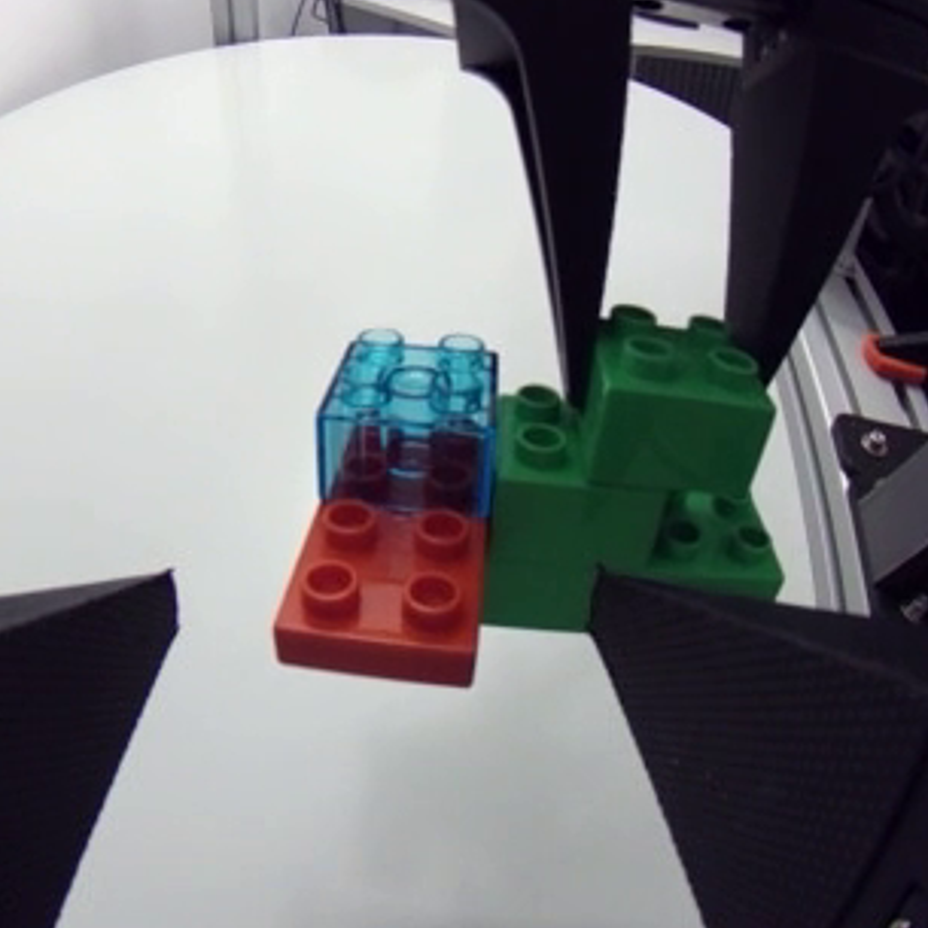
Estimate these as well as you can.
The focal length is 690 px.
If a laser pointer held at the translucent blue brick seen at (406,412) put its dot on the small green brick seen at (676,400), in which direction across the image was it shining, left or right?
right
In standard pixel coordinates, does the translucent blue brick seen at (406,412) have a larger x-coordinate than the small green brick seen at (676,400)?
no
